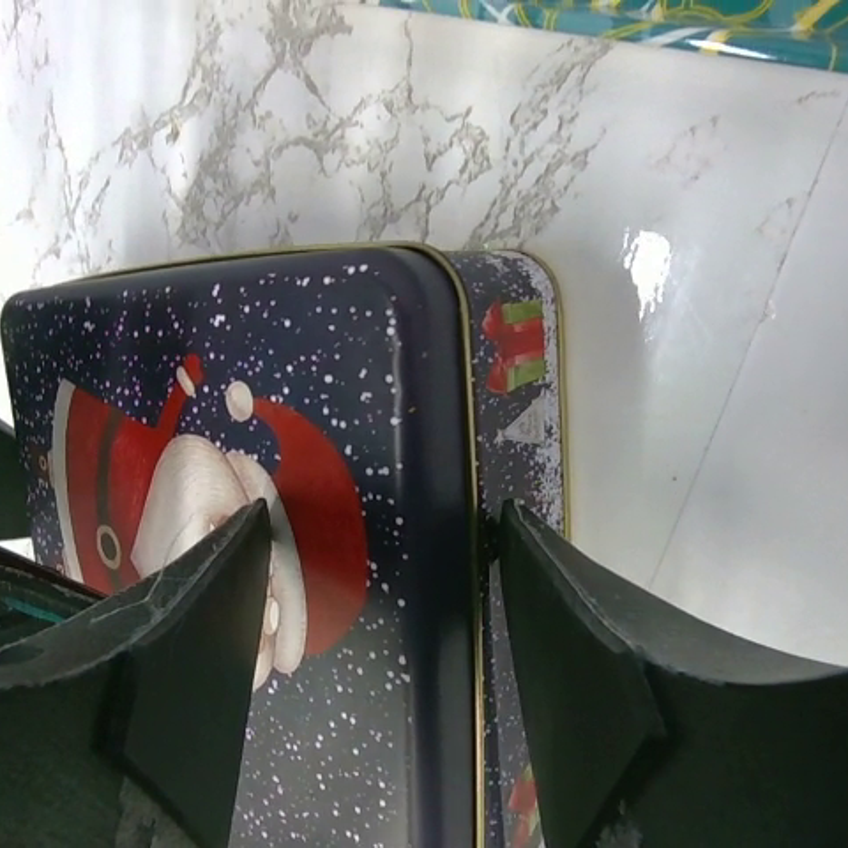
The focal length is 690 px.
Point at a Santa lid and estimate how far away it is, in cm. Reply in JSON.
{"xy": [313, 477], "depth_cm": 13.9}
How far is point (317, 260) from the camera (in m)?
0.13
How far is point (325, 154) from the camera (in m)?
0.20
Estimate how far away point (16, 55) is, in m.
0.30
